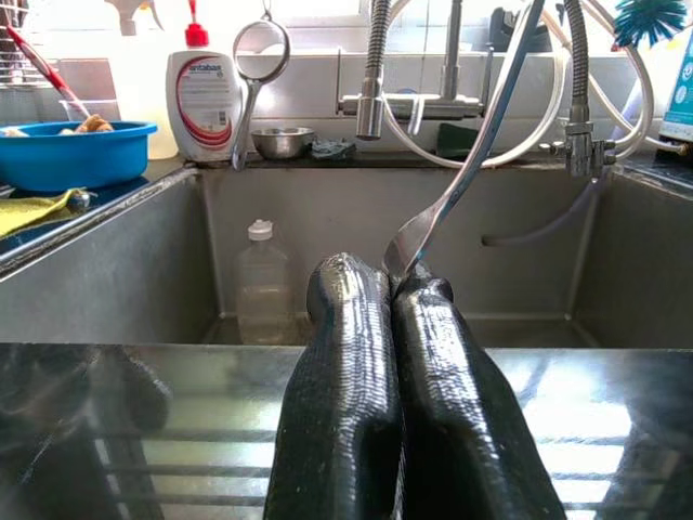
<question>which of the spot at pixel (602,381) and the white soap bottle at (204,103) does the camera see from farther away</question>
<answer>the white soap bottle at (204,103)</answer>
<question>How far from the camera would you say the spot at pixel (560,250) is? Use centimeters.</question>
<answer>59.2 centimeters</answer>
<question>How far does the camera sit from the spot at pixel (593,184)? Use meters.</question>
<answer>0.548 meters</answer>
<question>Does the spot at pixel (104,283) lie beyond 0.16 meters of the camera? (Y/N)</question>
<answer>Y</answer>
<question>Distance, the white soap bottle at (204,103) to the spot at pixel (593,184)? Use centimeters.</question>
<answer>49.0 centimeters</answer>
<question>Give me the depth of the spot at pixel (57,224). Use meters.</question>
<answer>0.320 meters</answer>
